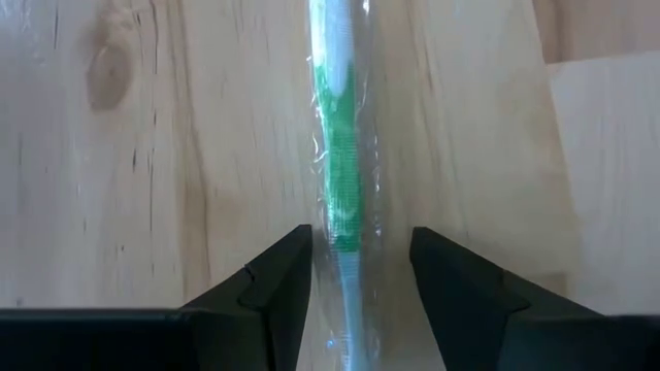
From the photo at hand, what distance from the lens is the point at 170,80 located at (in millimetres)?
115

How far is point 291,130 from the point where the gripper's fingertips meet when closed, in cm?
4.6

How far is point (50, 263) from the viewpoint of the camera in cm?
11.0

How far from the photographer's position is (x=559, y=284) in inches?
4.16

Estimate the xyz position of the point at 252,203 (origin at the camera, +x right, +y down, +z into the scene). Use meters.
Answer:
(-0.027, 0.005, 0.111)

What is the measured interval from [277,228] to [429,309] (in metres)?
0.052

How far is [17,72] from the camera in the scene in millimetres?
117

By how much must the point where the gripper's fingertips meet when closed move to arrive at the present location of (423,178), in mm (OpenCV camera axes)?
(20, -22, 0)

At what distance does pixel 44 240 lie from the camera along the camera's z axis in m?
0.111

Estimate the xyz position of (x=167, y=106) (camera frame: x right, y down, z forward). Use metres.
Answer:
(-0.057, -0.028, 0.115)

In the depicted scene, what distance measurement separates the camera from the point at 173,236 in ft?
0.362

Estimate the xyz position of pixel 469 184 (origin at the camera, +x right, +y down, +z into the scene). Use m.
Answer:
(0.045, -0.001, 0.109)

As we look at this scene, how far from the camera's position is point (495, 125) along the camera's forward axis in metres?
0.111

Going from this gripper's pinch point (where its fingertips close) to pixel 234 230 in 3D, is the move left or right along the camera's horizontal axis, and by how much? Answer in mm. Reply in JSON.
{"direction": "left", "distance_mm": 42}

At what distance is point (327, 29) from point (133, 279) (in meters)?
0.106

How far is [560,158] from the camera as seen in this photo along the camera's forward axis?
0.109 m

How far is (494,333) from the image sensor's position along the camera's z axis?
61 mm

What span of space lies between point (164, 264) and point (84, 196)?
0.037m

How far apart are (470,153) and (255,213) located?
0.074 metres

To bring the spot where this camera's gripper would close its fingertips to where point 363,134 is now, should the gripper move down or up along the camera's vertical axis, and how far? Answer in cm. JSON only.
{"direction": "up", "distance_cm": 3.7}

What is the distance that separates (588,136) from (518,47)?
3.8 cm

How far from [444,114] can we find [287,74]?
0.055 metres
